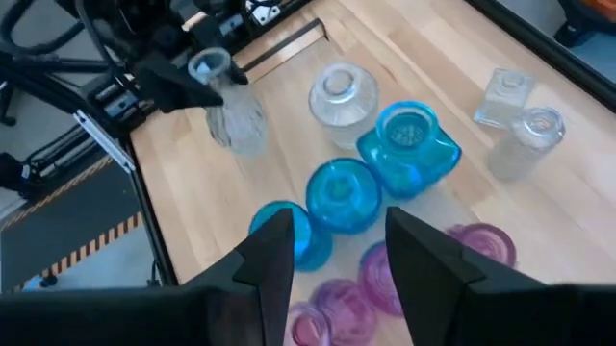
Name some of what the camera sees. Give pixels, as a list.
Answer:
- upright clear vase [234, 120]

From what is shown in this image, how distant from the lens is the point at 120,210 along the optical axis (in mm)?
1621

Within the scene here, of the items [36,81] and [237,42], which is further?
[237,42]

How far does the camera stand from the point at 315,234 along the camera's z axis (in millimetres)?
283

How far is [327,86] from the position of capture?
303 mm

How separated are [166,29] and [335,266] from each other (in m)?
0.30

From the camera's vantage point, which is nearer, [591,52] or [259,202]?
[259,202]

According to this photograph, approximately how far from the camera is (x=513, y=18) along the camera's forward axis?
20.30 inches

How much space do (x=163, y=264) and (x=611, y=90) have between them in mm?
756

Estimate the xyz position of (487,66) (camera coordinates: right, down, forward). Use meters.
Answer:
(0.300, -0.172, 0.513)

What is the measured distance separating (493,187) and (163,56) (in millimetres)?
459

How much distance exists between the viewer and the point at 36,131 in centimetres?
203.8

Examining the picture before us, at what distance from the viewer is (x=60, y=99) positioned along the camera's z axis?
57.1 cm

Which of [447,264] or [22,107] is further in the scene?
[22,107]

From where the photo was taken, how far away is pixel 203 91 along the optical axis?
0.881 ft

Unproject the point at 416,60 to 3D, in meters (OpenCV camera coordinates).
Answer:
(0.196, -0.197, 0.554)

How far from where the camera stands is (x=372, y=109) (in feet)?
1.01

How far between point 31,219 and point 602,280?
240.6 cm
